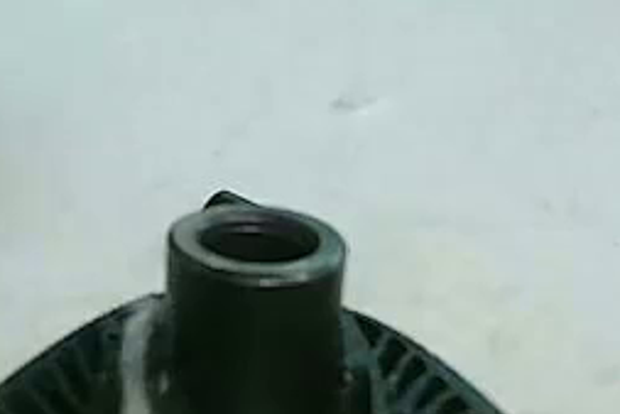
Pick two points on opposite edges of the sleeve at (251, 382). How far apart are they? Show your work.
Real size ~ 2.5 cm
Edges: (124, 377), (342, 387)
Apparent size = sqrt((342 - 124)**2 + (387 - 377)**2) = 218 px
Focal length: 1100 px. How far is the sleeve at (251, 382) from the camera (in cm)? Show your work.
Distance from the camera = focal length * real size / apparent size = 1100 * 2.5 / 218 = 12.6 cm
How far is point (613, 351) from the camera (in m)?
0.27
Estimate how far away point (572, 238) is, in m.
0.30
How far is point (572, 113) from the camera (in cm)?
35.0
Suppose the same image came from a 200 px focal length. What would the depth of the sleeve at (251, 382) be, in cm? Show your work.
Distance from the camera = focal length * real size / apparent size = 200 * 2.5 / 218 = 2.3 cm
